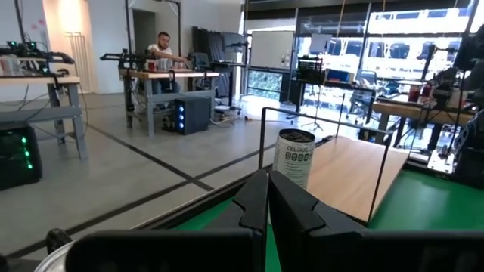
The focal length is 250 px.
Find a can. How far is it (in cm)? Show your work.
Pixel: (296, 140)
Opposite edges: (274, 153), (310, 161)
Apparent size = sqrt((310 - 274)^2 + (161 - 153)^2) = 37 px
Physical size: about 5.3 cm
Distance from the camera = focal length * physical size / apparent size = 250 * 5.3 / 37 = 35.8 cm
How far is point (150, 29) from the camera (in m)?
4.542
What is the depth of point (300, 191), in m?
0.082
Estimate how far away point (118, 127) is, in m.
3.620
